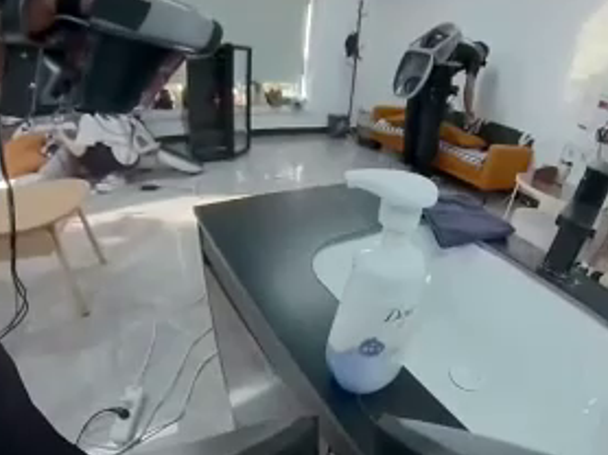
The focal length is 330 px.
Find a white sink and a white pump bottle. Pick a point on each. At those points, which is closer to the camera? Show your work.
White sink: pixel (571, 346), depth: about 36.5 cm
White pump bottle: pixel (381, 285), depth: about 20.5 cm
Comparison: 20.5 < 36.5
Closer to the camera: white pump bottle
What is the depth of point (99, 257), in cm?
142.5
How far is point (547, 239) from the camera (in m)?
2.06
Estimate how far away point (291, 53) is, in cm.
346.9
